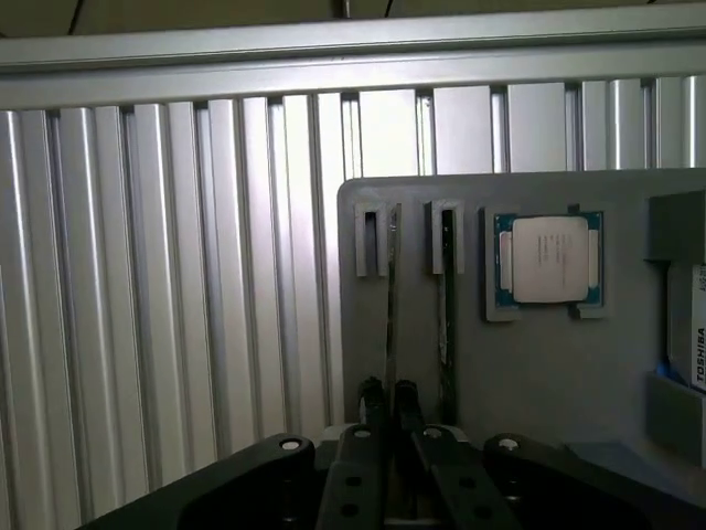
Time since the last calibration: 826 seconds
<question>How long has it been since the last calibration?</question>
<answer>It has been 826 seconds since the last calibration.</answer>
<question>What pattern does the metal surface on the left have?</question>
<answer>It has long parallel ridges and grooves.</answer>
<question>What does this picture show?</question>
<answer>A black gripper reaches over a grey holder with a processor chip, two thin boards on edge and a Toshiba-labelled part, all on a ridged silver metal surface.</answer>
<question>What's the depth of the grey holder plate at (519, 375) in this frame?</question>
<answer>230 millimetres</answer>
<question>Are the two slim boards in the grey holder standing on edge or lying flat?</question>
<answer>They are standing on edge in their slots.</answer>
